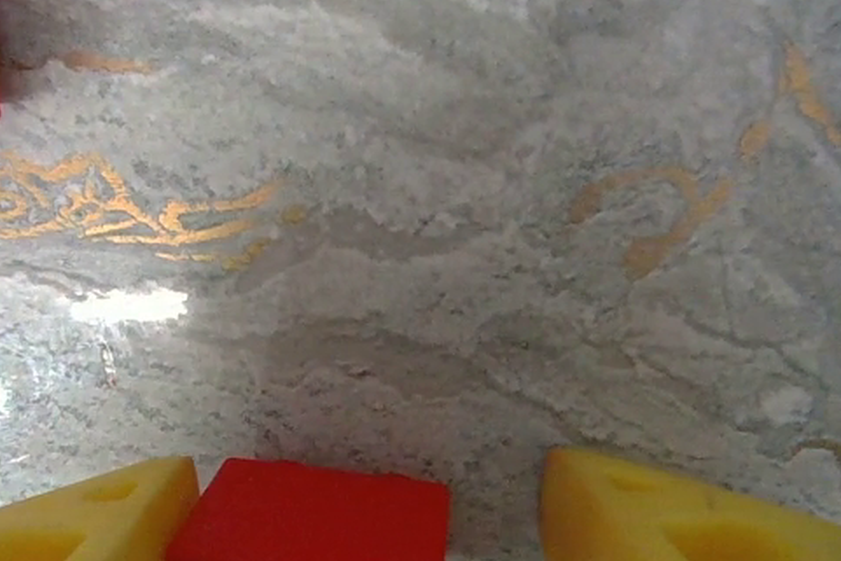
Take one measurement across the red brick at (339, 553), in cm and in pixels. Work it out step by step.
True span ≈ 3.3 cm
Endpoints: (166, 553), (444, 553)
Span in the image = 444 − 166 = 278 px
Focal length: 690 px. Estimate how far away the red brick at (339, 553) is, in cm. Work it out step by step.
Depth = focal length × true span ÷ span in the image = 690 × 3.3 ÷ 278 = 8.2 cm
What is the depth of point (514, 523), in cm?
9.5
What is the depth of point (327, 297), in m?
0.091
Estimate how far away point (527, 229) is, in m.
0.084
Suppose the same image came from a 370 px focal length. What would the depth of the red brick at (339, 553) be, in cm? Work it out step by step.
Depth = focal length × true span ÷ span in the image = 370 × 3.3 ÷ 278 = 4.4 cm
